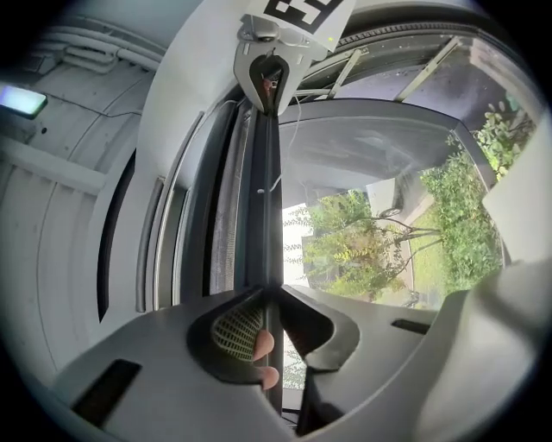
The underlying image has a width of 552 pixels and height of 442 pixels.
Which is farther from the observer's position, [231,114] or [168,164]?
[168,164]

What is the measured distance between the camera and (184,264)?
0.148 metres

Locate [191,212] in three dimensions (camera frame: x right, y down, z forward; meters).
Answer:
(-0.121, -0.012, 0.170)

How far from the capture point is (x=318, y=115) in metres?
0.301

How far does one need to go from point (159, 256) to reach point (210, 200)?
0.466 feet

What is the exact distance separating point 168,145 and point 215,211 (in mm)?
564

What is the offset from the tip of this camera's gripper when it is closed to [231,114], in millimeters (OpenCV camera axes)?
(-108, -302, 135)

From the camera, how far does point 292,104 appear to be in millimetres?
281

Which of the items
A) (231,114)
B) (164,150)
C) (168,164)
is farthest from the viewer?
(168,164)

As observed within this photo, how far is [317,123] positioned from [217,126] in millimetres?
287

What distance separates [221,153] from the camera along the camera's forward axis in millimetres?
205

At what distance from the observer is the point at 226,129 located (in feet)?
0.724

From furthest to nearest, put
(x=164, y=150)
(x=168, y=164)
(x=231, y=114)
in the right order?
1. (x=168, y=164)
2. (x=164, y=150)
3. (x=231, y=114)

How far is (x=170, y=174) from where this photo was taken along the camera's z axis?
0.742ft

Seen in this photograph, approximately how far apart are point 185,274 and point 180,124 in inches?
21.15

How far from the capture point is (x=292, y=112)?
300 millimetres

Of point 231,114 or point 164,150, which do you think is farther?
point 164,150

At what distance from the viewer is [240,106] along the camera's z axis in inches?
10.06

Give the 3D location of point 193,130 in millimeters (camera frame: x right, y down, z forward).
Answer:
(-216, -242, 274)

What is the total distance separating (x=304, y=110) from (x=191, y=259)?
0.428 meters

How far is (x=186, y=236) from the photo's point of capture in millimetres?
160

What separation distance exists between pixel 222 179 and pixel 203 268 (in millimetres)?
133

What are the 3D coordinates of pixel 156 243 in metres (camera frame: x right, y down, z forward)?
(-0.210, 0.038, 0.184)

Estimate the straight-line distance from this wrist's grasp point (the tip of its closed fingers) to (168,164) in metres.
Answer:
0.797
